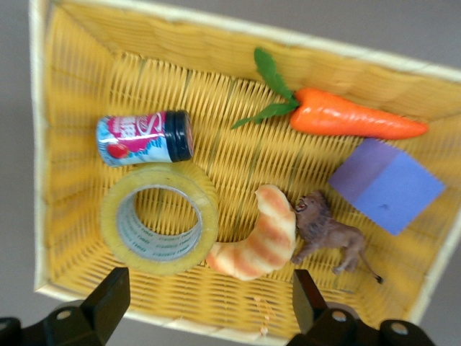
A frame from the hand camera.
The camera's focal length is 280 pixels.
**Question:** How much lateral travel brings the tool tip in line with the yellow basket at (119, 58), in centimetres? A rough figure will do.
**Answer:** 10 cm left

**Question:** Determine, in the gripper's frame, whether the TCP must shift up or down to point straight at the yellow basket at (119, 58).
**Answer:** up

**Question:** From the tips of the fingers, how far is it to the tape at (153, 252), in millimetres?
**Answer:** 142 mm

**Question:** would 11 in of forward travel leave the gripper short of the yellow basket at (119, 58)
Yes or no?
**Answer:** no

